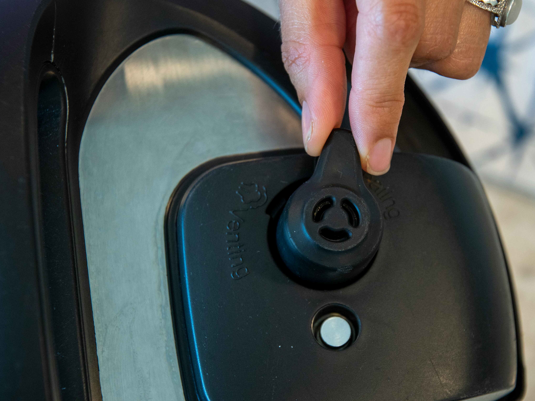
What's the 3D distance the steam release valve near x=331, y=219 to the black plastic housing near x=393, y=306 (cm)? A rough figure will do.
4 cm
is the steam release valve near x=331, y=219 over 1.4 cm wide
yes
